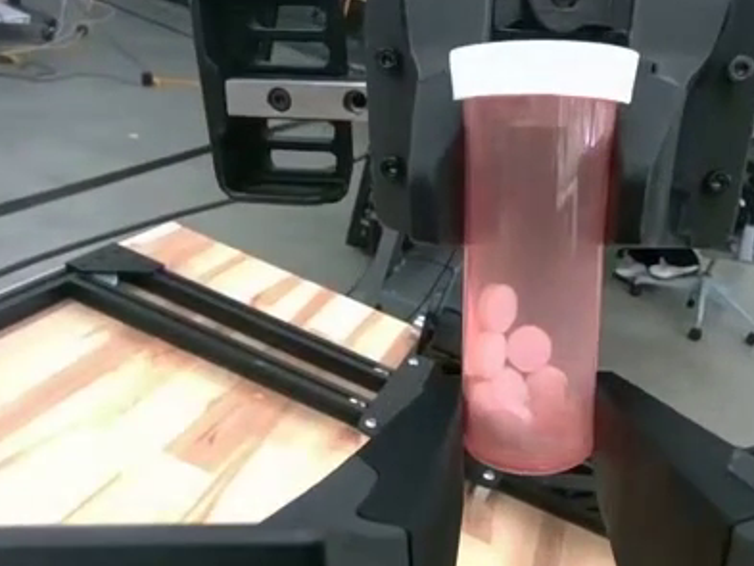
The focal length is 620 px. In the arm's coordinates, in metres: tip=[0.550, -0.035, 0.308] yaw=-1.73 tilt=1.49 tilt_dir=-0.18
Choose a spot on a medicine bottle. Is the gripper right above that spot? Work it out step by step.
Medicine bottle: pixel (530, 271)
Where the gripper would land: (523, 402)
Error right in the picture ≈ -0.008 m
Error up in the picture ≈ -0.004 m
Picture right, in the arm's axes = (cos(yaw), sin(yaw)) = (cos(-1.73), sin(-1.73)) = (-0.159, -0.987)
Picture up, in the arm's axes = (-sin(yaw), cos(yaw)) = (0.987, -0.159)
Move = error right * picture right + error up * picture up = -0.008 * (-0.159, -0.987) + (-0.004) * (0.987, -0.159) = (-0.003, 0.009) m
Goal = tip + move = (0.550, -0.035) + (-0.003, 0.009) = (0.547, -0.026) m
Distance to move = sqrt((-0.003)^2 + 0.009^2) = 0.009 m
Lined up (within 0.02 m)? 0.009 < 0.02, so yes
